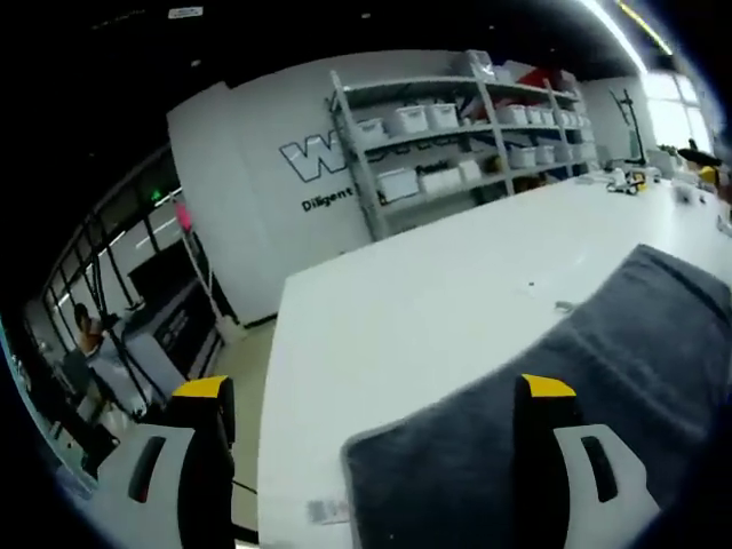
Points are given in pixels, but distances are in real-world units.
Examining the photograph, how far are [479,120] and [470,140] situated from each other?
335mm

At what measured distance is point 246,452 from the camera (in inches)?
37.32

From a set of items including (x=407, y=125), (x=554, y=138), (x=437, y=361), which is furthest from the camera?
(x=554, y=138)

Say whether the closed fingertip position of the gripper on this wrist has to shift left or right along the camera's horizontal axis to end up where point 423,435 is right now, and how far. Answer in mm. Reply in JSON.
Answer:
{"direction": "right", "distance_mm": 55}

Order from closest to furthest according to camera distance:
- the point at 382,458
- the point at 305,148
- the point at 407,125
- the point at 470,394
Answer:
the point at 382,458 < the point at 470,394 < the point at 407,125 < the point at 305,148

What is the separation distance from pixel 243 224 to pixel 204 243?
455 millimetres

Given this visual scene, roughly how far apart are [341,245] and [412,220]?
2.660 feet

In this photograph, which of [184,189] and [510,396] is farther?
[184,189]

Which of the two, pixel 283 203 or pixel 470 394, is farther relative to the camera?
pixel 283 203

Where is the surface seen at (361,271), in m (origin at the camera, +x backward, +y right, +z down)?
(-0.673, -0.023, -0.006)

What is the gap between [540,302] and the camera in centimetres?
31.4

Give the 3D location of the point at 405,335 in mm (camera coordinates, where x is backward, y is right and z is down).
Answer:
(-367, 54, 96)

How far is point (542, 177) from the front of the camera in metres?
2.756

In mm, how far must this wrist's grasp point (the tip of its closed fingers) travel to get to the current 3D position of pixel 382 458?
138

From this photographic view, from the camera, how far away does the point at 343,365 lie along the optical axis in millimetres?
344

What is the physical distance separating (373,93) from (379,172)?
34.14 inches

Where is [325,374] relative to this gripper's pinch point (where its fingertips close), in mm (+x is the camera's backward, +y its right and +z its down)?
(-212, -64, 99)

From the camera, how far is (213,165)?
1826 mm

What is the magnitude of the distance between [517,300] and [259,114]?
105.35 inches

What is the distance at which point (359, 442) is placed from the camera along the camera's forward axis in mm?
206

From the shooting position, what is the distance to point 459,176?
2.292 meters

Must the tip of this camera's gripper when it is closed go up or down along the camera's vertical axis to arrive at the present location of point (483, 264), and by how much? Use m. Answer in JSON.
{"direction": "up", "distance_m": 0.070}

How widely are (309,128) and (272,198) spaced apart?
812 mm

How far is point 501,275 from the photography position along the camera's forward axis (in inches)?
16.84

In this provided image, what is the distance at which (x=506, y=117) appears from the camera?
6.920 feet

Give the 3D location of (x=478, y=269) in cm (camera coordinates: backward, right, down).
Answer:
(-47.9, 22.8, -0.9)

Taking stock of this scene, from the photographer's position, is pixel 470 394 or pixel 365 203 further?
pixel 365 203
